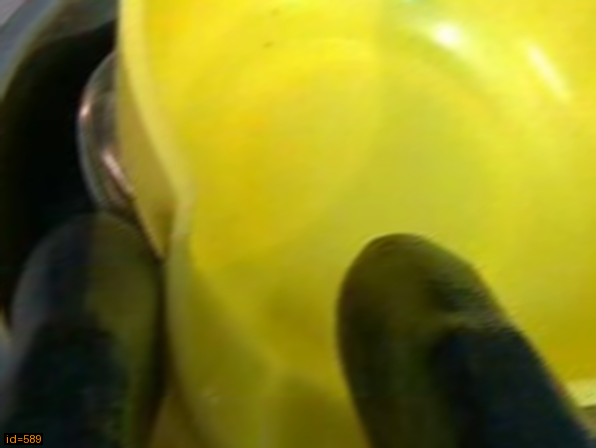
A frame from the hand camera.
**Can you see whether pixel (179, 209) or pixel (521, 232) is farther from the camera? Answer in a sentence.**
Pixel (521, 232), it's more distant.

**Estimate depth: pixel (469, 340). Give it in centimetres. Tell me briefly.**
Maybe 7.5 centimetres.

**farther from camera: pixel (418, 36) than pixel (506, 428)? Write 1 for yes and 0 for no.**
1

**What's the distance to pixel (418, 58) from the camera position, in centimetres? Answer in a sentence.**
It's about 16.7 centimetres away.

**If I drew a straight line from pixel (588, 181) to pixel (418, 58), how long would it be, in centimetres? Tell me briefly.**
~4.0 centimetres

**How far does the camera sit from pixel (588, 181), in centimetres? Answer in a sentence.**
It's roughly 16.2 centimetres from the lens.

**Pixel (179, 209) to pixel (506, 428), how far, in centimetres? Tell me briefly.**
Approximately 4.7 centimetres.

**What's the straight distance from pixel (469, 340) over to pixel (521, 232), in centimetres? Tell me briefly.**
9.0 centimetres or so.

